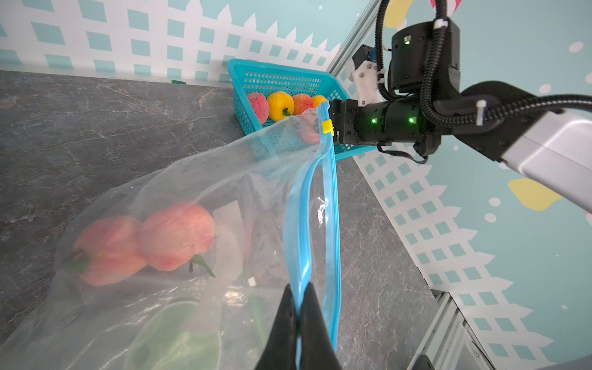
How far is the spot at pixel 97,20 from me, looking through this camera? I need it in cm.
The spot at pixel 97,20 sits about 34.8 cm away.
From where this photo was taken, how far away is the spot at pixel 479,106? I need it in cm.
The depth is 19.2 cm.
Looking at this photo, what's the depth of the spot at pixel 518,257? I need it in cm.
Roughly 46.4 cm from the viewpoint.
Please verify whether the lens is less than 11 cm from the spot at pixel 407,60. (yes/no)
no
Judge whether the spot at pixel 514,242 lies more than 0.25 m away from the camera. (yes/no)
yes
